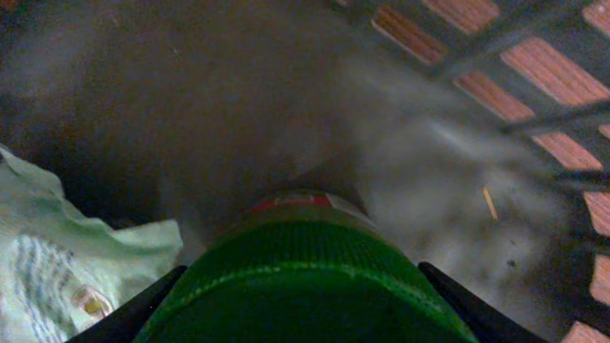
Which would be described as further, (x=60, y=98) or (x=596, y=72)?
(x=60, y=98)

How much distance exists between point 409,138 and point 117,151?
0.118 meters

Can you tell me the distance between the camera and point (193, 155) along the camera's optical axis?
12.5 centimetres

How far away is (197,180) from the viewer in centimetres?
12.6

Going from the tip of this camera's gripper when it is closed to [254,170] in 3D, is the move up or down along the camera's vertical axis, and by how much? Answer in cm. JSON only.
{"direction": "up", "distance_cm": 3.5}

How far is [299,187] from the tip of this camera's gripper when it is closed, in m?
0.043

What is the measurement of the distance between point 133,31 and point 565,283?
198 millimetres

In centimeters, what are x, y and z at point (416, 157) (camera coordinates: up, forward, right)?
(0.6, 12.7, 4.6)

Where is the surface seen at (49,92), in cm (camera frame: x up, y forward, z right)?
(3.1, 11.9, -9.9)

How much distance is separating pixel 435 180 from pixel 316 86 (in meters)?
0.062

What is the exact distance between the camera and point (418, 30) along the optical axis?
9.8 centimetres

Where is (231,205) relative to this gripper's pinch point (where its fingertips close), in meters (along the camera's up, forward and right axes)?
(0.020, 0.032, -0.029)

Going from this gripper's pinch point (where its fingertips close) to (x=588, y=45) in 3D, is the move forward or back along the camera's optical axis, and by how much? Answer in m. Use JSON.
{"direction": "back", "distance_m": 0.025}

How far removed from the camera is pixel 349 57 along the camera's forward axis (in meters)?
0.121

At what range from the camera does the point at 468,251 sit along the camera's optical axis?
131 mm

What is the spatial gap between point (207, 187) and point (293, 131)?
0.136 ft

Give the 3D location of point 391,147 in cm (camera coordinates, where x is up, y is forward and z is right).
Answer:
(1.1, 12.7, 3.5)

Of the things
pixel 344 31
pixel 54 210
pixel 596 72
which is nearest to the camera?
pixel 596 72

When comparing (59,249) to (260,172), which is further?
(260,172)

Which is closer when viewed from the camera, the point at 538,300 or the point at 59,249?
the point at 59,249

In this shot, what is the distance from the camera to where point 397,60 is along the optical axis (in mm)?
116

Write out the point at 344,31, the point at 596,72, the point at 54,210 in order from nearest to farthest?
the point at 596,72
the point at 54,210
the point at 344,31

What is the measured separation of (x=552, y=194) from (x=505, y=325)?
0.087 m

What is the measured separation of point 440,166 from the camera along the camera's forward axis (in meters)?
0.128

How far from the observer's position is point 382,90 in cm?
12.2

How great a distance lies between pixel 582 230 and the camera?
11.9cm

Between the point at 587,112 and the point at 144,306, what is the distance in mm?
127
